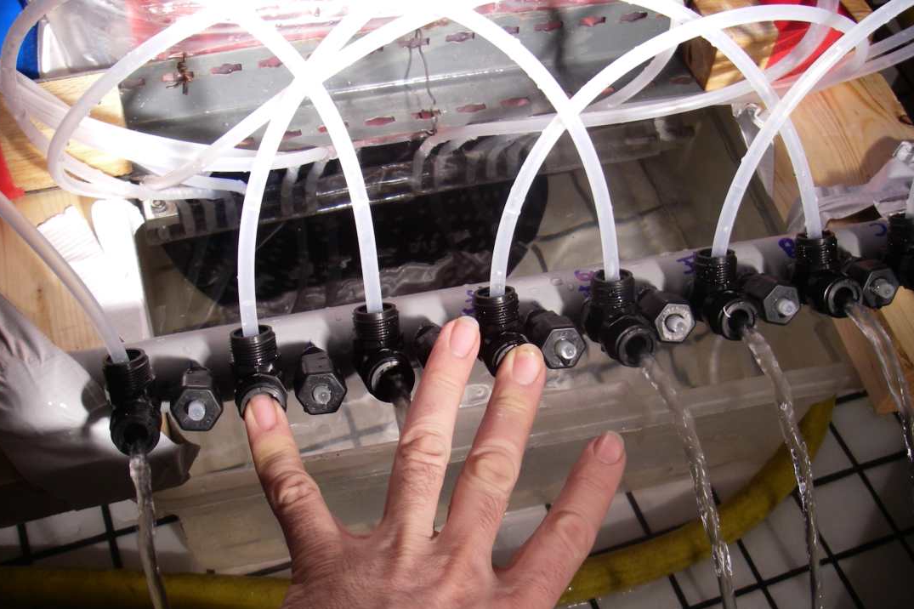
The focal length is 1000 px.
Input: Hey, how wide's the black plastic fitting at (133, 403) (m)? Digits only.
Output: 0.025
Input: how wide the hex nut at (319, 383) is (m)? Digits only.
Output: 0.026
Input: How wide is the wood plank at (36, 162), for grasping purposes (m)? Digits only.
Output: 0.066
